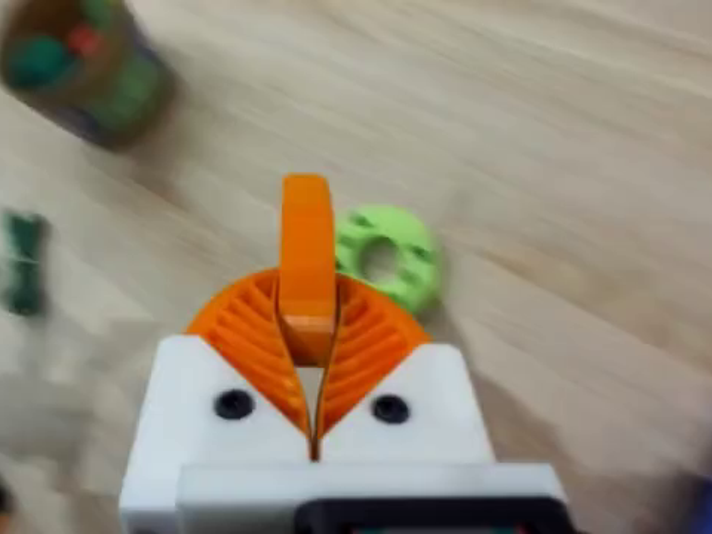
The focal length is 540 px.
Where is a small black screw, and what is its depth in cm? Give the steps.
Position in the image: (236, 401)
Opposite edges: (214, 404), (254, 404)
Size in the image = 254 - 214 = 40 px
Physical size ~ 1.2 cm
Depth = focal length * physical size / size in the image = 540 * 1.2 / 40 = 16.2 cm
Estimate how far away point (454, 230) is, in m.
0.415
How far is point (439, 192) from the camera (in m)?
0.429
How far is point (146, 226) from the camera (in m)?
0.509
